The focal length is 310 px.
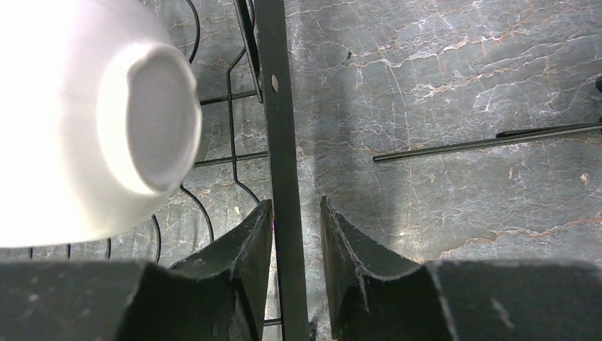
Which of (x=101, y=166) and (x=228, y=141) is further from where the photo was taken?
(x=228, y=141)

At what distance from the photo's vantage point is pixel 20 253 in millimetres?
236

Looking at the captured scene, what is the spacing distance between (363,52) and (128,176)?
146 mm

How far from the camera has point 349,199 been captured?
18.0 centimetres

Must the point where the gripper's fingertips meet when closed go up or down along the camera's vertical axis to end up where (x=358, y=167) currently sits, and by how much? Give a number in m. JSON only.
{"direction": "up", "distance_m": 0.019}

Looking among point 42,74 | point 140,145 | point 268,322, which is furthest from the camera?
point 268,322

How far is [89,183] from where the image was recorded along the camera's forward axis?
0.097 metres

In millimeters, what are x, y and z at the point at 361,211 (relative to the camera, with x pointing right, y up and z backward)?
(36, -23, -178)

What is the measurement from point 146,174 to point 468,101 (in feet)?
0.541

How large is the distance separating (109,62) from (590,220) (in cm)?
22.1

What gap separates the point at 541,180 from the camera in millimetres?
158

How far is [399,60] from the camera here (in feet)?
0.590

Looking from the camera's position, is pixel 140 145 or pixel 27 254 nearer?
pixel 140 145

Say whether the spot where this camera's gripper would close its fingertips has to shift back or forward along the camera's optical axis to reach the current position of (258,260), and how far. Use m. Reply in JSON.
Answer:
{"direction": "back", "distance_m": 0.049}

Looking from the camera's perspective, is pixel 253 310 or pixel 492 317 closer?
pixel 492 317

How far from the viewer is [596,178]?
15.3 cm

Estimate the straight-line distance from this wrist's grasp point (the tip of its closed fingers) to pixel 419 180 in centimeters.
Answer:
7.3

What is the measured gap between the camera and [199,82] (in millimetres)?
210

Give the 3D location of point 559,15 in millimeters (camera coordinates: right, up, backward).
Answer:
(138, 83, -162)

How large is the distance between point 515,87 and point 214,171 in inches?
7.21

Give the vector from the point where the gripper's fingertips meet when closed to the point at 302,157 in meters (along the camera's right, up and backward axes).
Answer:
(0.004, 0.025, -0.039)

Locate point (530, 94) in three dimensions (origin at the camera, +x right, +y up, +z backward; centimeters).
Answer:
(12.4, 4.1, -16.2)

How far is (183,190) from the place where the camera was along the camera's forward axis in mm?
207

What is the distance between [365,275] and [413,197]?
4.96 inches

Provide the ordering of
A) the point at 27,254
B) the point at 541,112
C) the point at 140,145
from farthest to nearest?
the point at 27,254 → the point at 541,112 → the point at 140,145

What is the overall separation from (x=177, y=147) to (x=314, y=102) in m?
0.095

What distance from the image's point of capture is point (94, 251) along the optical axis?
0.722ft
